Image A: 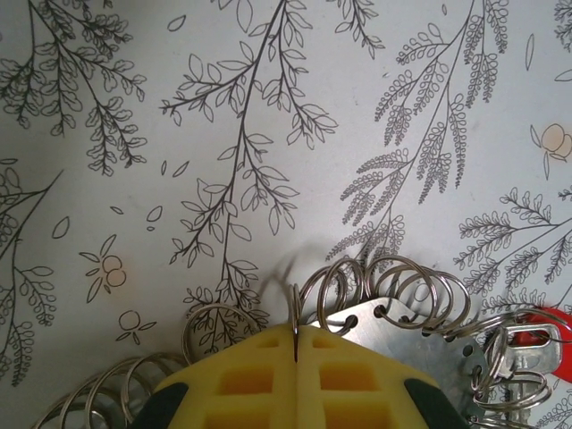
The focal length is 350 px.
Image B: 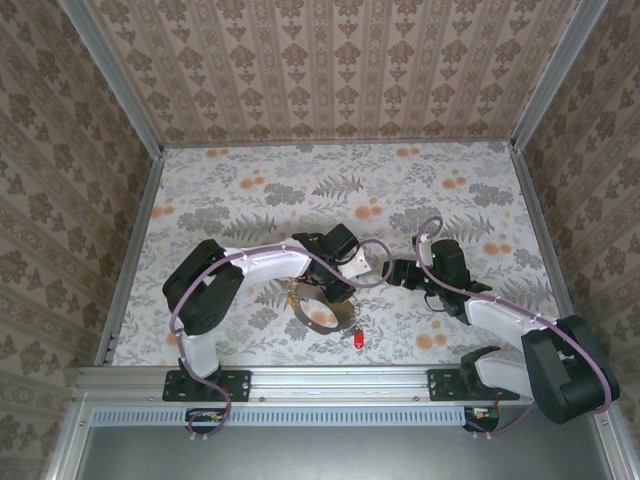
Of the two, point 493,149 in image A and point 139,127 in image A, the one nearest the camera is point 139,127 in image A.
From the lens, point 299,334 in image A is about eighty-four millimetres away.
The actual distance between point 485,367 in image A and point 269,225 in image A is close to ninety-four millimetres.
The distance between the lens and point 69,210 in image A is ninety millimetres.
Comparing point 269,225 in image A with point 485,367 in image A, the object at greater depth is point 485,367 in image A.
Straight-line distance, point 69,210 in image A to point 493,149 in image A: one hundred twenty-eight millimetres.
